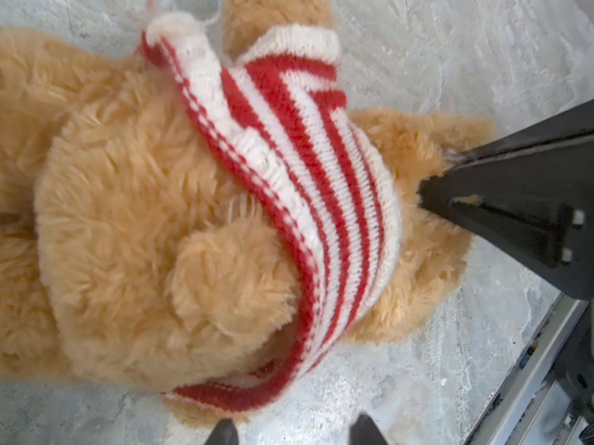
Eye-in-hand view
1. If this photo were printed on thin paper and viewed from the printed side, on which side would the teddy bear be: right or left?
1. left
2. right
1
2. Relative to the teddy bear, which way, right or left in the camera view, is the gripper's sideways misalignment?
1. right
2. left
1
